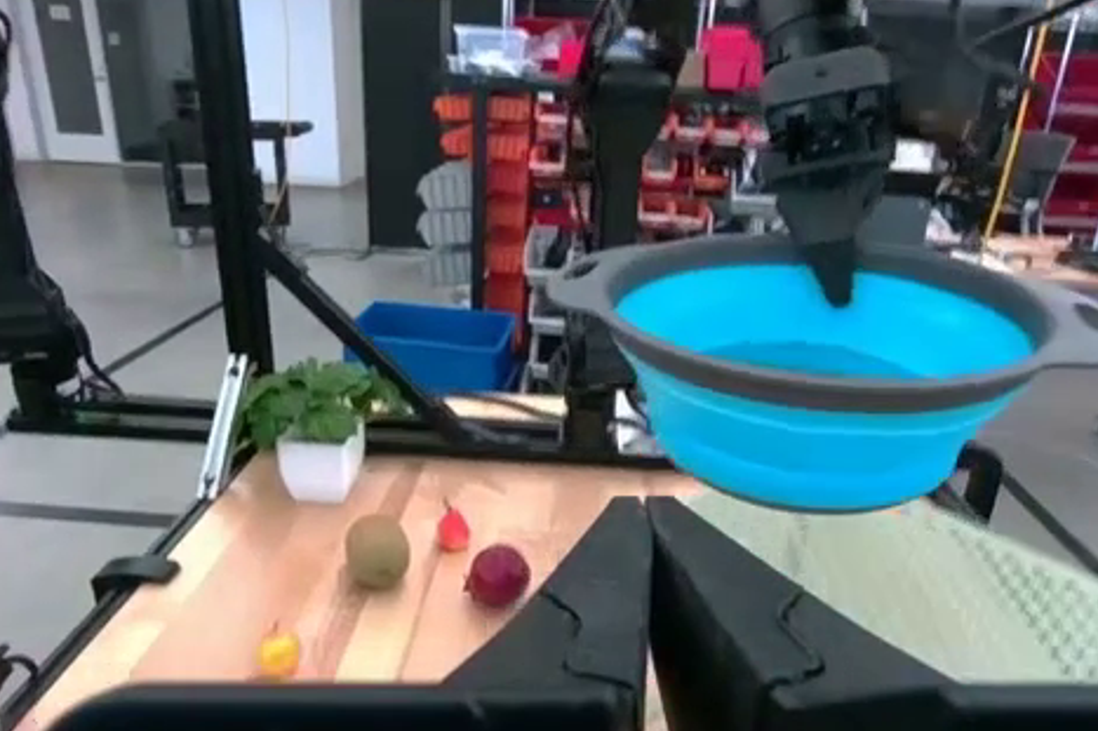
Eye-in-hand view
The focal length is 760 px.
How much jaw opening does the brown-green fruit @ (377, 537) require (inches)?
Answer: 1.9 in
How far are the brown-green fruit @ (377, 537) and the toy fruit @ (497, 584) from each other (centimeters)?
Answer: 10.7 cm
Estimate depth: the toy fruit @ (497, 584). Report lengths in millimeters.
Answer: 592 mm
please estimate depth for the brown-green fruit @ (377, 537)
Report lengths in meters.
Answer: 0.614 m
